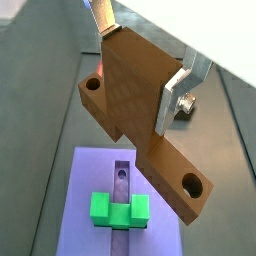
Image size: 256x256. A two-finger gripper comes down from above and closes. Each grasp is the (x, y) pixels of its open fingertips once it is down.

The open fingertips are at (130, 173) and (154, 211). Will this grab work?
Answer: No

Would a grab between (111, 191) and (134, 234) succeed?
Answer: Yes

